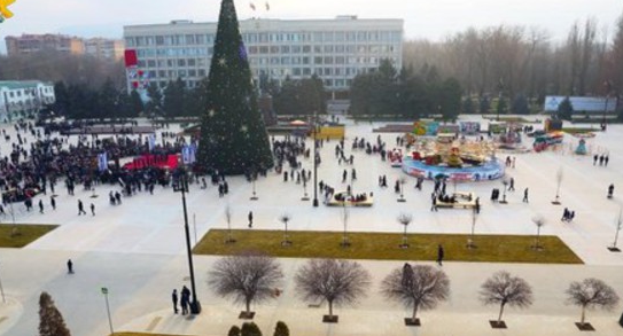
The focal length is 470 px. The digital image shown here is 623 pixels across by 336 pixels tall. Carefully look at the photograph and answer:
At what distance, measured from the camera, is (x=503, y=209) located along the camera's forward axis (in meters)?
28.9

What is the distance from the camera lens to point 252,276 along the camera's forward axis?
16202 mm

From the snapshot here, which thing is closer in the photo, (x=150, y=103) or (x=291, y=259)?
(x=291, y=259)

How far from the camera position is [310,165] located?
136 ft

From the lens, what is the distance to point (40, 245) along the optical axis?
24.0 metres

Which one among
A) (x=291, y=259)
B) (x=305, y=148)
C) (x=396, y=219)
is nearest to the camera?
(x=291, y=259)

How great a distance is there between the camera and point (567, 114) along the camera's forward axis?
226 feet

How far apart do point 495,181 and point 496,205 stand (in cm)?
666

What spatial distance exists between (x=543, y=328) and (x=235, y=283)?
1034cm

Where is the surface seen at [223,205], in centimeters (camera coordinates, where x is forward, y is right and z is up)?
(3040, -569, -244)

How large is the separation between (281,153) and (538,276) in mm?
26661

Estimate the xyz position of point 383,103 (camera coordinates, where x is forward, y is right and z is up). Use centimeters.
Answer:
(6952, 1054, 938)

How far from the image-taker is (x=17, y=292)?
19.0m

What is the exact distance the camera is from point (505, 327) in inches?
618

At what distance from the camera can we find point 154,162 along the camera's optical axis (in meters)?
40.9

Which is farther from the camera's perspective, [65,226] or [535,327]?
[65,226]

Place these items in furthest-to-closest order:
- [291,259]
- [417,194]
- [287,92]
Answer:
[287,92]
[417,194]
[291,259]

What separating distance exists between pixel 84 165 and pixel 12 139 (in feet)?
90.1

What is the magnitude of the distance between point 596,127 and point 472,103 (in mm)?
20029

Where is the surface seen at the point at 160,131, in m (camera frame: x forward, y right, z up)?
(64.58, -20.69, 5.01)

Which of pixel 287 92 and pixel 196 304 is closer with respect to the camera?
pixel 196 304

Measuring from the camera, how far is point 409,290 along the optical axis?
15.6 m

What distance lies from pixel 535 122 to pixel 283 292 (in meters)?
59.9
